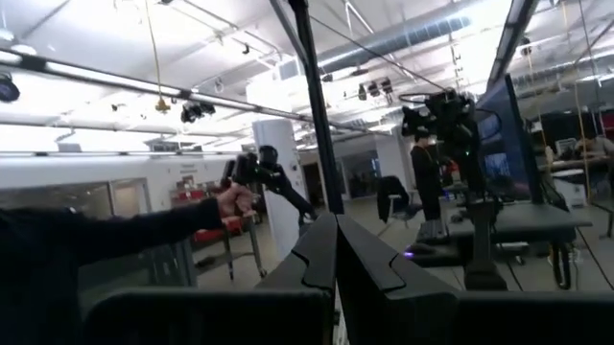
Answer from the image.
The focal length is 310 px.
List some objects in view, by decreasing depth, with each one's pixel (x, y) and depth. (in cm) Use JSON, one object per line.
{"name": "black ceiling spotlight", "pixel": [387, 86], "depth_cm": 488.9}
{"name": "black ceiling spotlight", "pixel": [191, 111], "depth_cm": 448.7}
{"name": "silver air duct", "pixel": [444, 21], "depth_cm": 369.8}
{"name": "large black monitor", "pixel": [508, 164], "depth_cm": 116.4}

